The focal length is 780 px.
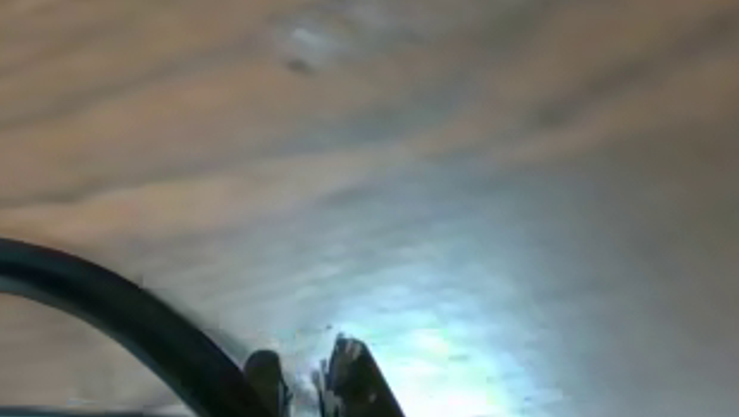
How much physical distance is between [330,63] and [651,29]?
0.253ft

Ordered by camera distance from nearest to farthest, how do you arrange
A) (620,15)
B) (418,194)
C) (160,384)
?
(620,15), (418,194), (160,384)

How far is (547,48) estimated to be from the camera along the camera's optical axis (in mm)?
189

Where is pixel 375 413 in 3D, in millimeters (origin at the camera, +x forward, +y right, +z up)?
(76, 0, -19)

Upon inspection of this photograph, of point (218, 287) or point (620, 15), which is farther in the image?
point (218, 287)

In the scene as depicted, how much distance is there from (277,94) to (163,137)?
0.037 m

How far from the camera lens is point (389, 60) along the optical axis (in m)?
0.196

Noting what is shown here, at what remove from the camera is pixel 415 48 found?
19.4cm

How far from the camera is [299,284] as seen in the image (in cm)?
21.9

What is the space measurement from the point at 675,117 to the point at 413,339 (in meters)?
0.087

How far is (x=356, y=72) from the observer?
0.652ft

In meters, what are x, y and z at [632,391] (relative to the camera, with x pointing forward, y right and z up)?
(0.209, 0.066, -0.046)

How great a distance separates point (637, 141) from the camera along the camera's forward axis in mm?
191

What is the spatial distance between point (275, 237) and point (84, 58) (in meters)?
0.075

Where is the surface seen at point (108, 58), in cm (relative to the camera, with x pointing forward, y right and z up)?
(21.0, -7.4, 4.2)

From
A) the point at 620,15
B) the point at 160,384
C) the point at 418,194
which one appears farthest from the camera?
the point at 160,384

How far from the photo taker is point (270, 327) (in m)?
0.224

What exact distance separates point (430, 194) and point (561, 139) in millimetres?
35

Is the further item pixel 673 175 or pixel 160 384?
pixel 160 384

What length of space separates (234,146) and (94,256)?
2.32 inches

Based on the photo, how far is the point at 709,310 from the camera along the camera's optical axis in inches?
7.87

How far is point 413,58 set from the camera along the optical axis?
19.5 centimetres

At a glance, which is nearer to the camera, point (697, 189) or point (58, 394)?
point (697, 189)
